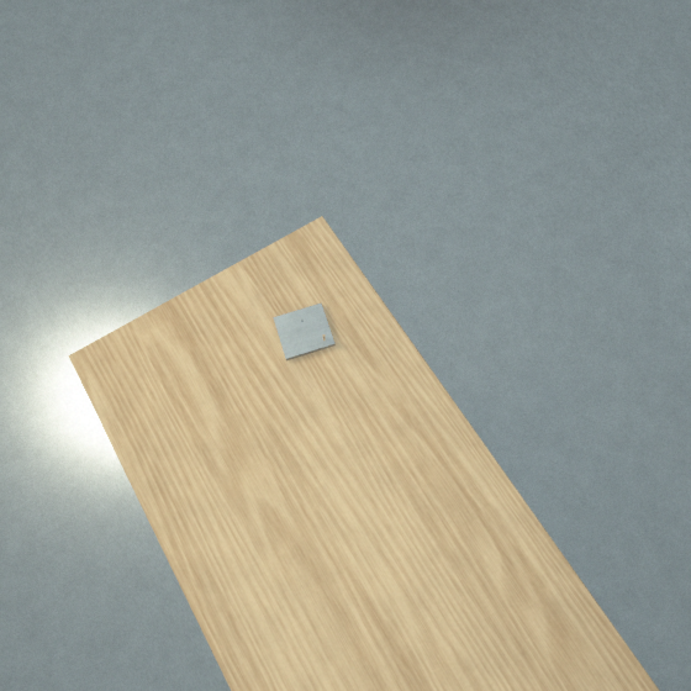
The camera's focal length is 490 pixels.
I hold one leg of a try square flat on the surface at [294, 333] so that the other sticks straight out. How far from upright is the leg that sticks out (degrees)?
around 0°
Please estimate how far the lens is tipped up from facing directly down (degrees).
around 18°
